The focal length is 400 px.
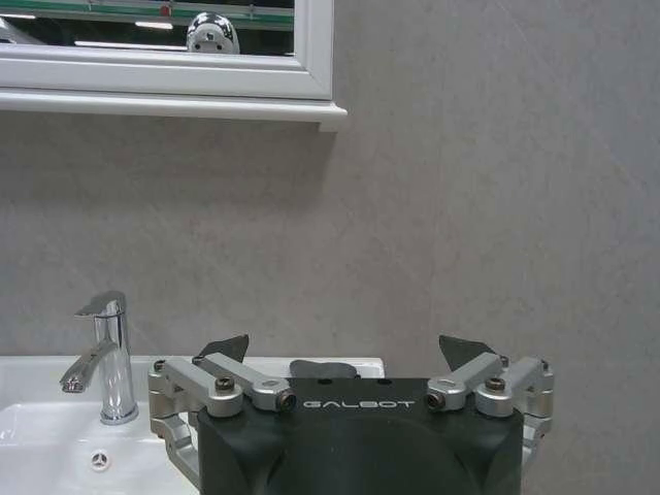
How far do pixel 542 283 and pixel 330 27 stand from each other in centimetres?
52.0

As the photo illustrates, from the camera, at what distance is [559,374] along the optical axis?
2.305ft

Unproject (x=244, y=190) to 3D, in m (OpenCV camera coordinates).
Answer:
(-0.119, -0.093, 0.614)

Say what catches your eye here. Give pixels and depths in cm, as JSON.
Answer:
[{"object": "towel", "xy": [317, 368], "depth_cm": 60.7}]

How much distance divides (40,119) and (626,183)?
919mm

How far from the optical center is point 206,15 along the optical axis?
19.88 inches

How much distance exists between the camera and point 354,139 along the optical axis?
2.009ft

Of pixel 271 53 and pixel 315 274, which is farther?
pixel 315 274

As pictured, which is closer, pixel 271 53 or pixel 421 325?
pixel 271 53

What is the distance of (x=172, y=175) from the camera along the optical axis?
1.982 ft

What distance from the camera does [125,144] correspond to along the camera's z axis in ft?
1.946

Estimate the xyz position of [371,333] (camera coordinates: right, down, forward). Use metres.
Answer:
(0.082, 0.138, 0.665)

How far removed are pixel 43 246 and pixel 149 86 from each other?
0.320 metres

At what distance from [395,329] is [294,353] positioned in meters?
0.172

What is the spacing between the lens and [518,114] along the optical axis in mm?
621

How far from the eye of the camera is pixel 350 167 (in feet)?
2.030

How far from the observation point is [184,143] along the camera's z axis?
59.8 cm

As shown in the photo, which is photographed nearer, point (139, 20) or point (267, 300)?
point (139, 20)
